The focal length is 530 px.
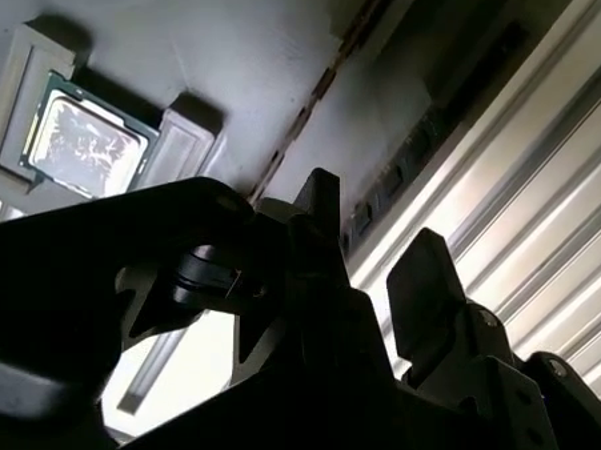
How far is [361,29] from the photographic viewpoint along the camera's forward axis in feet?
0.482

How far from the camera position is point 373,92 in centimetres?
17.4

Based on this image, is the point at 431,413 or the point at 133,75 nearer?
the point at 431,413

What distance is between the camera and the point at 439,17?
6.36 inches

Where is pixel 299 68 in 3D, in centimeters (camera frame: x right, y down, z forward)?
(0.0, -5.1, 17.3)

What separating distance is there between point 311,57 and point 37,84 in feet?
0.283

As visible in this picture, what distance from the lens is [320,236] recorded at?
0.375 feet

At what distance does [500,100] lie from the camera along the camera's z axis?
0.584 feet

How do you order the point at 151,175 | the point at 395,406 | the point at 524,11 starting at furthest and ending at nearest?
the point at 151,175 → the point at 524,11 → the point at 395,406

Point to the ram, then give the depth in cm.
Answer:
[324, 79], 17.4 cm

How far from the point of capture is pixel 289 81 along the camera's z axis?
175 mm

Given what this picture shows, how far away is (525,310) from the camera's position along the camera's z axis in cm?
22.1

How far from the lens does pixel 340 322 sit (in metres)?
0.087

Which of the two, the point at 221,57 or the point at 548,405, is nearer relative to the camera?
the point at 548,405

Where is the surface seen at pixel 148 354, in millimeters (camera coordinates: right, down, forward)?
(-71, 61, 252)

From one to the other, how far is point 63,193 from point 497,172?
161 millimetres

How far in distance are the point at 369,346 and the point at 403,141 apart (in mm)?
113

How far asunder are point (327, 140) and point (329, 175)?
0.045 m
